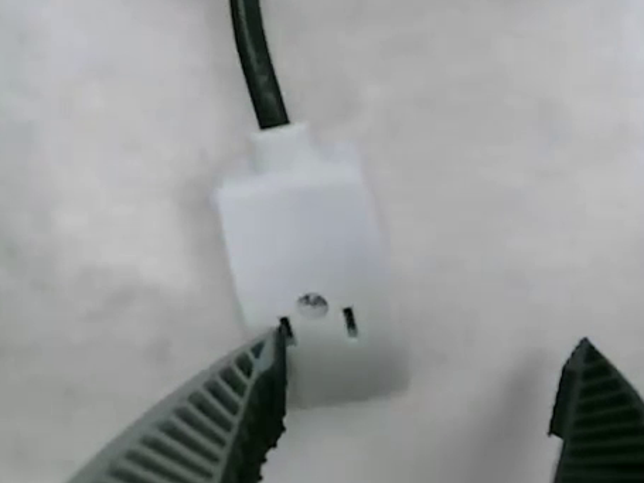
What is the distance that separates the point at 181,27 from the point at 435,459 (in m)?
0.113

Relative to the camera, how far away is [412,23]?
4.48 inches

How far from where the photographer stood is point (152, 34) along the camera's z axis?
115mm

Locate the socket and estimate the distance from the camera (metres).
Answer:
(302, 249), 0.129 metres

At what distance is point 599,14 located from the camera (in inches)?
4.45

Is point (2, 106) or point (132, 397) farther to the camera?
point (132, 397)

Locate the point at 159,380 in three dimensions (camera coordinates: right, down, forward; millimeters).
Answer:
(-37, 32, 147)

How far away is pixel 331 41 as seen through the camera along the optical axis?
0.378 feet

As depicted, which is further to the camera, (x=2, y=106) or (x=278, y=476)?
(x=278, y=476)

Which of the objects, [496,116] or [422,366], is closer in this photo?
[496,116]

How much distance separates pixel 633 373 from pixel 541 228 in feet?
0.142

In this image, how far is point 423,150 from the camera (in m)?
0.124

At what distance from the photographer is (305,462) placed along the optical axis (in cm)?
15.7

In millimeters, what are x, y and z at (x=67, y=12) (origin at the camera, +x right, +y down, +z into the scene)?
(-45, -41, 114)

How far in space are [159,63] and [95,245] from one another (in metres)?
0.041

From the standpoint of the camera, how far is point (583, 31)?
11.4cm

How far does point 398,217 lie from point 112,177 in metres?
0.057

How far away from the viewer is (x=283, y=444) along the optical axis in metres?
0.154
